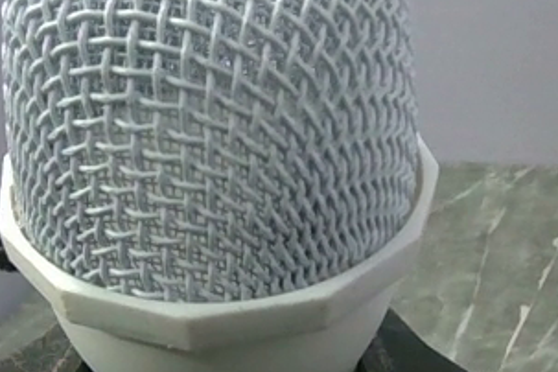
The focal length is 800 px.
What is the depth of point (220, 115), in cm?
7.3
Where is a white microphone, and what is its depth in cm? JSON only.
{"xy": [220, 164], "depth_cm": 7.5}
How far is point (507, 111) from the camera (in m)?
0.678
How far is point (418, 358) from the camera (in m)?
0.102
